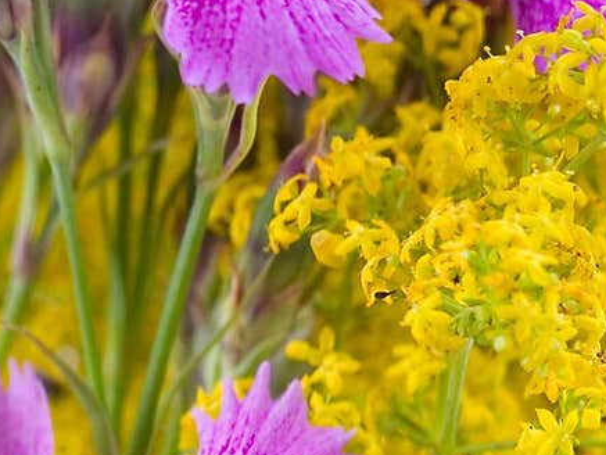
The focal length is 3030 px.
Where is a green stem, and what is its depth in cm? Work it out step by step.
Location: (121, 257)
Opposite edges: (114, 423), (133, 83)
Span in pixels = sqrt((133 - 114)**2 + (423 - 83)**2) = 341 px
True span ~ 2.0 cm
Distance from the camera = focal length * true span / span in pixels = 3030 * 2.0 / 341 = 17.8 cm
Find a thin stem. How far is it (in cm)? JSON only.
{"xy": [64, 197], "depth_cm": 16.0}
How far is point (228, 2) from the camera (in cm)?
14.7
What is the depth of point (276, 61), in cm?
14.5
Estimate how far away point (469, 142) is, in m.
0.151
